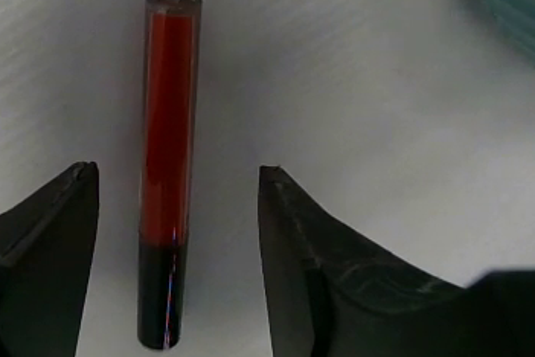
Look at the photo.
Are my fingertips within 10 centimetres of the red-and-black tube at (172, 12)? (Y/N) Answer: Y.
